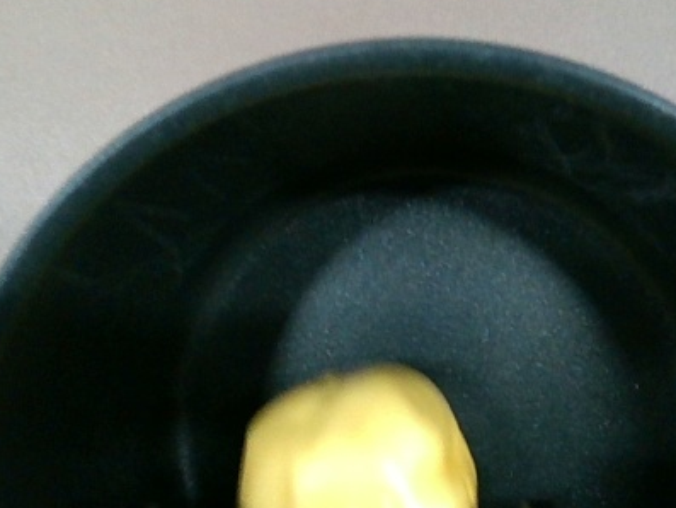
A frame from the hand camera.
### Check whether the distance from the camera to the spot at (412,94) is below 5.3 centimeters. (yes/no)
no

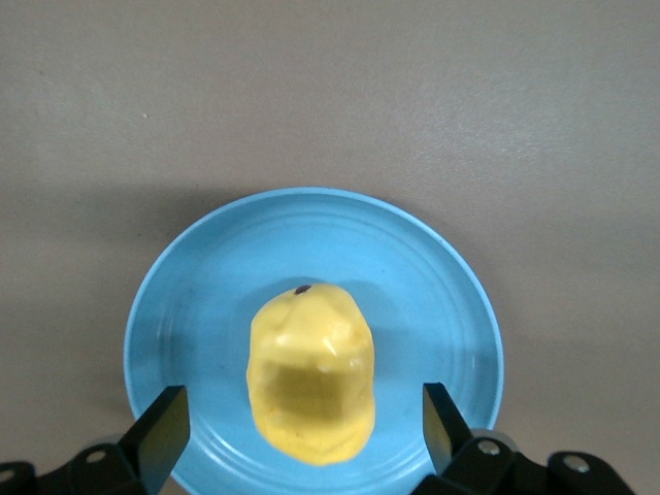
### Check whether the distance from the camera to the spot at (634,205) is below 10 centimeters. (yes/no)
no

